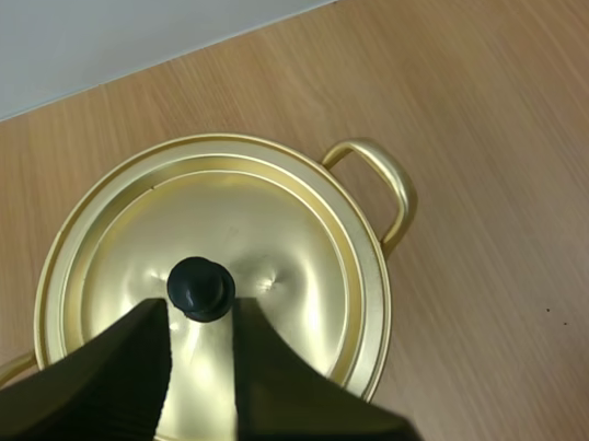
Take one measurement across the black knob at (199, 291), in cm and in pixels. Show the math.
Actual size ≈ 2.5 cm
Edge pixels: (189, 319), (212, 262)
Size in pixels = √((212 − 189)² + (319 − 262)²) = 61 px
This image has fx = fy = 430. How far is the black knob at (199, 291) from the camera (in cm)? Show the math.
Depth = focal length × actual size / size in pixels = 430 × 2.5 / 61 = 17.6 cm
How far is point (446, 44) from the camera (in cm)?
30.4
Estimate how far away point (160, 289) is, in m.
0.210
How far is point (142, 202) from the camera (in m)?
0.225
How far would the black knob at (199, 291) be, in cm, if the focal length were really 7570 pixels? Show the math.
Depth = focal length × actual size / size in pixels = 7570 × 2.5 / 61 = 310.2 cm
